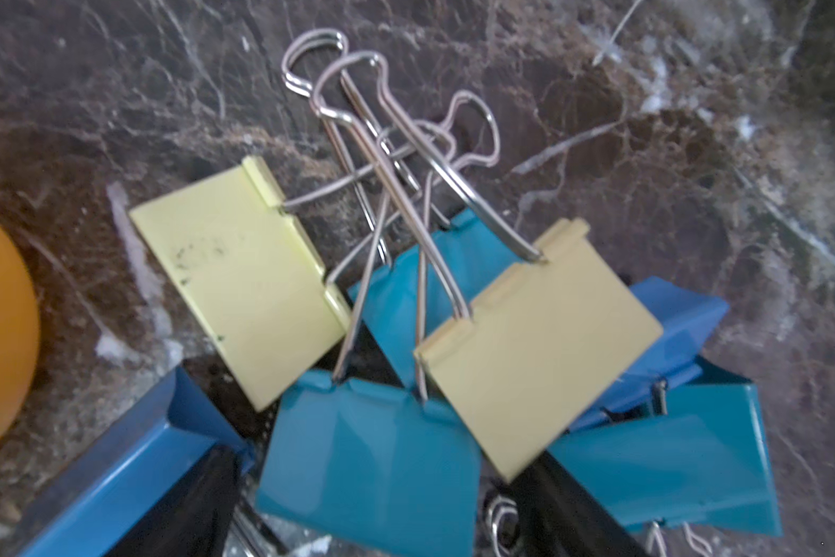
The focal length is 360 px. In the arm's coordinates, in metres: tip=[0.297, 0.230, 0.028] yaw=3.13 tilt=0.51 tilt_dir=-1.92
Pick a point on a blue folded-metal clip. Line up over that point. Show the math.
Blue folded-metal clip: at (113, 483)
Going straight down, the gripper lands at: (372, 466)
Error right in the image ≈ -0.057 m
Error up in the image ≈ 0.006 m (measured in the arm's xy plane; from this camera angle, the point appears below the landing spot)
Image right, in the arm's axes = (cos(yaw), sin(yaw)) = (cos(3.13), sin(3.13)) = (-1.000, 0.012)
Image up, in the arm's axes = (-sin(yaw), cos(yaw)) = (-0.012, -1.000)
Move = error right * image right + error up * image up = -0.057 * (-1.000, 0.012) + 0.006 * (-0.012, -1.000) = (0.057, -0.007) m
Target = tip + move = (0.297, 0.230) + (0.057, -0.007) = (0.354, 0.223) m
Length of the move = sqrt(0.057^2 + (-0.007)^2) = 0.057 m
Already lined up (within 0.02 m)? 0.057 >= 0.02, so no
